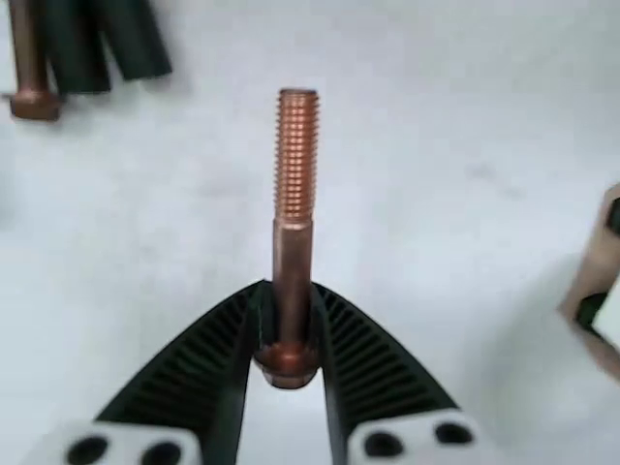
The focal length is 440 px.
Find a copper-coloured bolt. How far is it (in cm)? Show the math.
Location: (289, 362)
Edges: (287, 387), (288, 89)
Apparent size = sqrt((288 - 287)**2 + (387 - 89)**2) = 298 px
Real size ~ 8.3 cm
Distance from the camera = focal length * real size / apparent size = 440 * 8.3 / 298 = 12.3 cm
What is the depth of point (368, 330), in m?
0.109
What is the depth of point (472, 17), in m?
0.165
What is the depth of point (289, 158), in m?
0.111
